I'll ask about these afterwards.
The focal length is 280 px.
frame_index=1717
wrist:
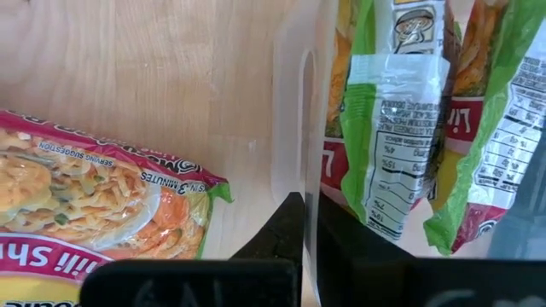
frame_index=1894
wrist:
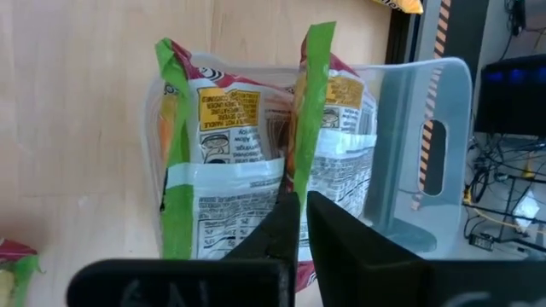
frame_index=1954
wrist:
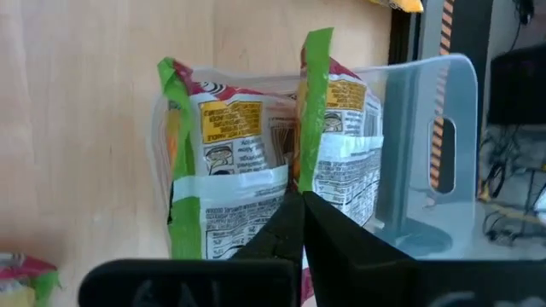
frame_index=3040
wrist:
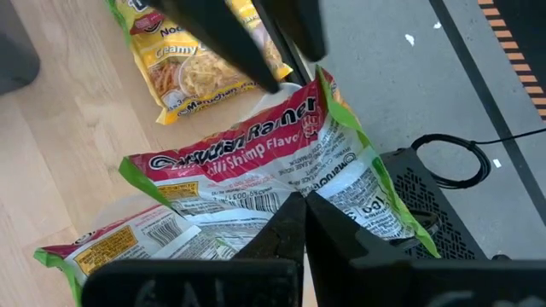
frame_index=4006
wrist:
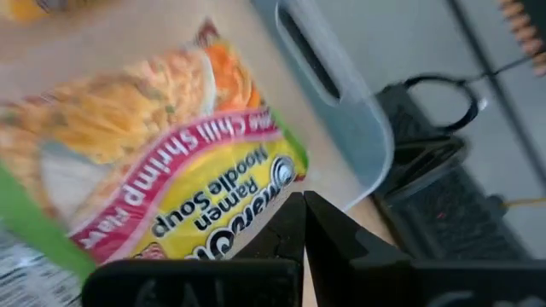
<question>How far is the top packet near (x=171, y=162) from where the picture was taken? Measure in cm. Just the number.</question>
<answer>12.2</answer>
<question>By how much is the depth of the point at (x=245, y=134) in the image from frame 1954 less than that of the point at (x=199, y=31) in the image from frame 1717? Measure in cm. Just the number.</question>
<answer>4.6</answer>
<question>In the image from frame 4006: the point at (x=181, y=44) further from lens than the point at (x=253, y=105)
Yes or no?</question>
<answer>yes</answer>
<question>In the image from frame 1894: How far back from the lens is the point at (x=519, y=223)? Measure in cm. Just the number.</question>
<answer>219.9</answer>
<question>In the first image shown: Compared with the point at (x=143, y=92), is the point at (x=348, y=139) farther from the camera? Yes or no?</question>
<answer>no</answer>
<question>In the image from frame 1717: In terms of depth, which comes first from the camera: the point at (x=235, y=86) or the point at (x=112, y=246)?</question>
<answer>point at (x=112, y=246)</answer>
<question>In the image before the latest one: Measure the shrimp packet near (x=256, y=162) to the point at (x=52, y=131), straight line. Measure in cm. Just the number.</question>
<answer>26.1</answer>
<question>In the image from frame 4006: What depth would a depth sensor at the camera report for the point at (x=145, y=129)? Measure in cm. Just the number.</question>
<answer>12.0</answer>
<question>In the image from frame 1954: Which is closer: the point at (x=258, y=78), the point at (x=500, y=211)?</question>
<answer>point at (x=258, y=78)</answer>
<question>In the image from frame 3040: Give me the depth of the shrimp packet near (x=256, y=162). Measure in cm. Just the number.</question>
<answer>11.4</answer>
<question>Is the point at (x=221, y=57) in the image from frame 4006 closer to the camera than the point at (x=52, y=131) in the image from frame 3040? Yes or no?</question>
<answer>yes</answer>
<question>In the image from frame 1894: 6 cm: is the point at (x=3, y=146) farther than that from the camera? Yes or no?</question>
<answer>yes</answer>
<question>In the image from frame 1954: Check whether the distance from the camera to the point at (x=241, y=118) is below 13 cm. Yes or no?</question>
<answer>yes</answer>
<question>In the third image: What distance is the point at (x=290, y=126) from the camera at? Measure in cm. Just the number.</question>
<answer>12.5</answer>
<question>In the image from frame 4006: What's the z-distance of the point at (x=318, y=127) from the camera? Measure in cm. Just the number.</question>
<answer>20.2</answer>
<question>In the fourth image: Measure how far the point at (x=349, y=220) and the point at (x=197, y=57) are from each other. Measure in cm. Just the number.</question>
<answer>23.1</answer>
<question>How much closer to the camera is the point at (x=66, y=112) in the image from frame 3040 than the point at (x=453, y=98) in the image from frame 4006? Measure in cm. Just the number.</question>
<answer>91.9</answer>
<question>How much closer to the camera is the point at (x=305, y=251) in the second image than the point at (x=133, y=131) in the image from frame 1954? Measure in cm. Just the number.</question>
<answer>3.4</answer>
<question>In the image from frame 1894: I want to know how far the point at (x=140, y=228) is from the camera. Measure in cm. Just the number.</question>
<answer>16.9</answer>
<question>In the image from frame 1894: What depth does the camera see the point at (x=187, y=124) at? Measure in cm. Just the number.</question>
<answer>8.8</answer>
